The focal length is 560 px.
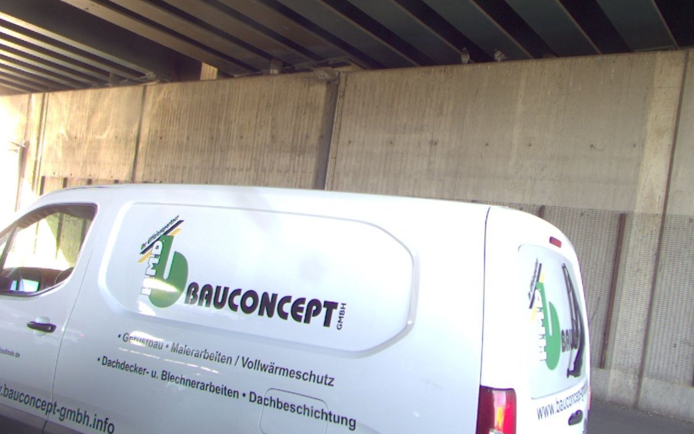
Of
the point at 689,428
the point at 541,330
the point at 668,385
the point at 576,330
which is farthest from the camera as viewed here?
the point at 668,385

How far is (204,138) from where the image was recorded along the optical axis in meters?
12.0

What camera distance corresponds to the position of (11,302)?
3.04 m

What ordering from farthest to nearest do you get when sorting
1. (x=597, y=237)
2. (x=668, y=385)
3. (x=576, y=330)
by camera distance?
(x=597, y=237) > (x=668, y=385) > (x=576, y=330)

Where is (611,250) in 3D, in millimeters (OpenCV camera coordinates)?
(3519, 420, 7213)

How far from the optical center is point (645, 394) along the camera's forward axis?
22.3ft

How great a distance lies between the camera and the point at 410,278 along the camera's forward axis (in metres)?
1.92

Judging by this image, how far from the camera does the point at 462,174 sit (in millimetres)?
8565

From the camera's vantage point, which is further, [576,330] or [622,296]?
[622,296]

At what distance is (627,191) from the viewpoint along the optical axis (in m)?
7.21

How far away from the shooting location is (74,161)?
1463 cm

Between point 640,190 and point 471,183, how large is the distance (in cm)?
234

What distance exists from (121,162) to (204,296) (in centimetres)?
1220

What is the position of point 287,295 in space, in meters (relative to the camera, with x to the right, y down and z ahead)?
(-0.23, 0.29, 2.15)

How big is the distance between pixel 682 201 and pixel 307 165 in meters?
6.05

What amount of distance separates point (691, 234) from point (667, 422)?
7.35ft

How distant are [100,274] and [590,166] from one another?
262 inches

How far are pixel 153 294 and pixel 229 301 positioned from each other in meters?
0.45

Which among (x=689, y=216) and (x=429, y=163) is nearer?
(x=689, y=216)

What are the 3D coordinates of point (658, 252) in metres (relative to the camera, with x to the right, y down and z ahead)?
(3.97, 0.43, 6.89)

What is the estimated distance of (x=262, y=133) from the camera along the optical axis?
11040 millimetres

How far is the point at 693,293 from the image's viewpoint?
21.6 feet

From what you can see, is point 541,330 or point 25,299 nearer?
point 541,330
